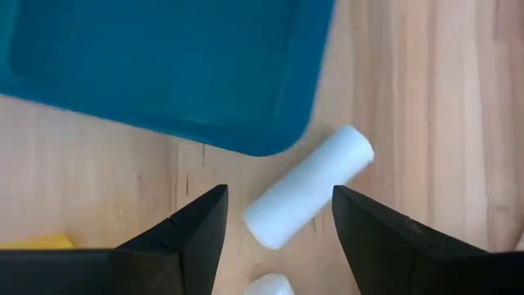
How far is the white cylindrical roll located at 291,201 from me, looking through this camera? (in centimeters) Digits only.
14.0
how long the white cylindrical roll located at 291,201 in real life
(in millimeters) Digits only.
78
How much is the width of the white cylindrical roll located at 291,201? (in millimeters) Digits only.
25
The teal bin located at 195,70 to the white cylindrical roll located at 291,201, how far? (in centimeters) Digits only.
9.5
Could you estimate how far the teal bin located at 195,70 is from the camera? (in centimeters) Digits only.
15.8
